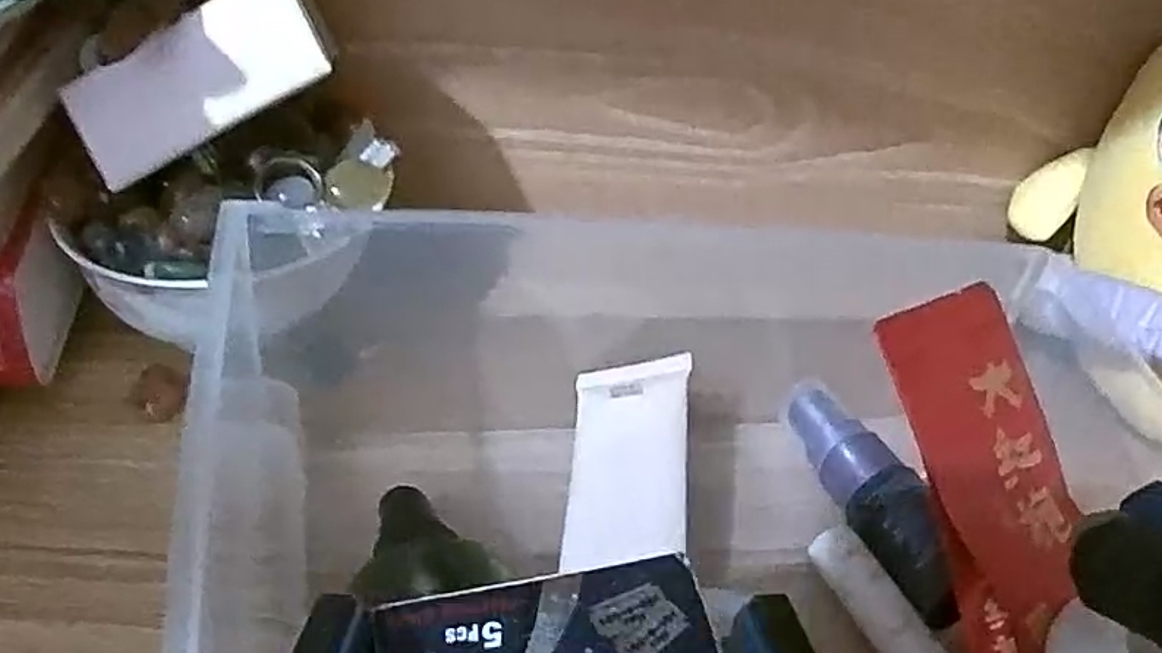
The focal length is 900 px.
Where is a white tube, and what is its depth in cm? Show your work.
Location: (626, 498)
Opposite edges: (572, 461), (685, 465)
Size in pixels = sqrt((685 - 572)^2 + (465 - 461)^2) = 113 px
Real size ≈ 2.9 cm
Distance = focal length * real size / size in pixels = 900 * 2.9 / 113 = 23.1 cm
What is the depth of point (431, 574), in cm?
18.2
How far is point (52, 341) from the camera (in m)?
0.25
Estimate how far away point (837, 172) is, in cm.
35.9
